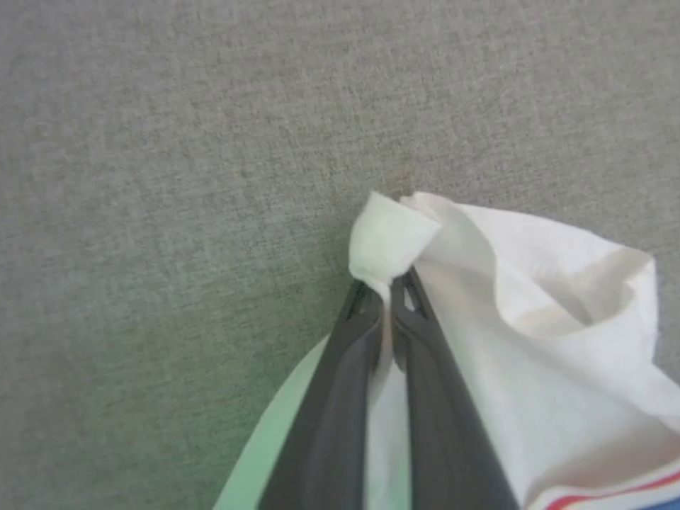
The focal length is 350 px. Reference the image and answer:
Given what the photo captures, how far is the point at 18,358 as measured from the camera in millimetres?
96

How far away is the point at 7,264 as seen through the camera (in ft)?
0.31

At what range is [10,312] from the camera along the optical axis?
3.75 inches

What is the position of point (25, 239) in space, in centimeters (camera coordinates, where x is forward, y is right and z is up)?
(9.7, -8.4, 0.4)

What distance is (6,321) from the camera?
95 millimetres

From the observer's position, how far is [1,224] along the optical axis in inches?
3.71

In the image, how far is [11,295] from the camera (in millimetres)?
95

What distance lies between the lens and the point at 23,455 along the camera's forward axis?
0.314 ft

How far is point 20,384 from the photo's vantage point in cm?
9.5

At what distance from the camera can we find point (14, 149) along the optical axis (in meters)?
0.10

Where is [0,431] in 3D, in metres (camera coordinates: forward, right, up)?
(0.093, -0.088, -0.046)

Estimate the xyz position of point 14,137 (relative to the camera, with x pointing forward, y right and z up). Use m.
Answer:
(0.097, -0.088, 0.032)
